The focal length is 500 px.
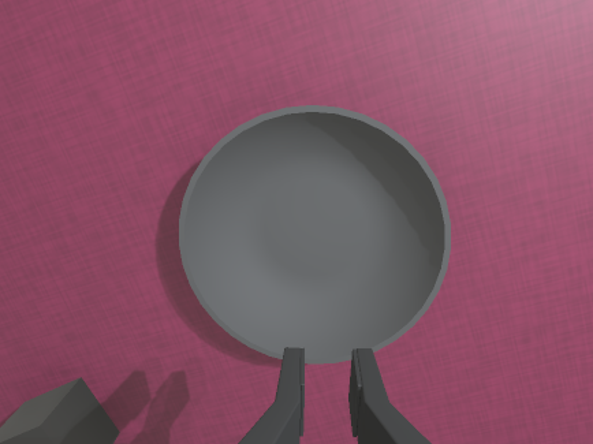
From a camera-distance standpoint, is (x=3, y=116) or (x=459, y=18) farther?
(x=3, y=116)

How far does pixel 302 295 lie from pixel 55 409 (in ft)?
0.515

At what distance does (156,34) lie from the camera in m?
0.254

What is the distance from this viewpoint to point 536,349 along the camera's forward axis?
28.7 centimetres

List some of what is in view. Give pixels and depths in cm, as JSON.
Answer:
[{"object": "block", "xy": [51, 441], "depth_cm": 27.5}, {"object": "bowl", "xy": [314, 234], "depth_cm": 27.3}]

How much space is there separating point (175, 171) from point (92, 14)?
87mm

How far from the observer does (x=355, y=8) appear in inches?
9.60

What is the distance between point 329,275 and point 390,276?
0.110ft

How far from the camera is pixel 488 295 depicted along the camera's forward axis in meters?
0.280

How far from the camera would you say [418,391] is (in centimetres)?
30.1

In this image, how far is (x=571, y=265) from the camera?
0.271m

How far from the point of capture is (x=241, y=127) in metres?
0.233

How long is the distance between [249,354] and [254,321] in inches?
1.60

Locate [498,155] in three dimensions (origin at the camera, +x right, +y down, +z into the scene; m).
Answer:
(0.104, -0.034, 0.258)

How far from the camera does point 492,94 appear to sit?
0.250 meters

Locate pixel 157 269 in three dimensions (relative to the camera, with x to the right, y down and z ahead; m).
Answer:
(-0.081, 0.028, 0.291)

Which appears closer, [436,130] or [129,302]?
[436,130]
